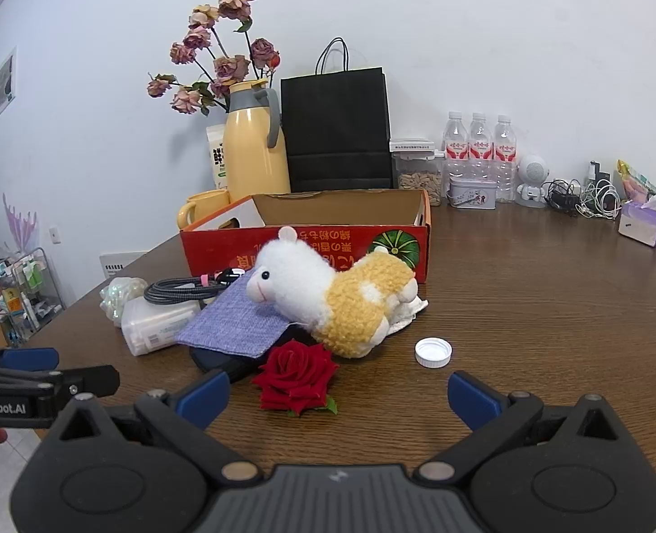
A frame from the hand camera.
[request] For this image, determine the depth of pixel (464, 358).
[reply] Around 25.4cm
[request] Report the depth value at pixel (447, 274).
[reply] Around 40.2cm
[request] Quick one: depth of pixel (586, 366)?
[reply] Around 21.4cm
[request] Is the separation between pixel (141, 282) and the camera under 50cm? Reply YES or NO.
[reply] YES
[request] please estimate depth for pixel (151, 244)
[reply] Around 114.4cm
[request] Is it the case that pixel (301, 261) lies farther from the camera than pixel (517, 197)? Reply YES or NO.
[reply] NO
[request] What is the distance between pixel (586, 366) and pixel (517, 197), measured point to point?
[reply] Around 65.5cm
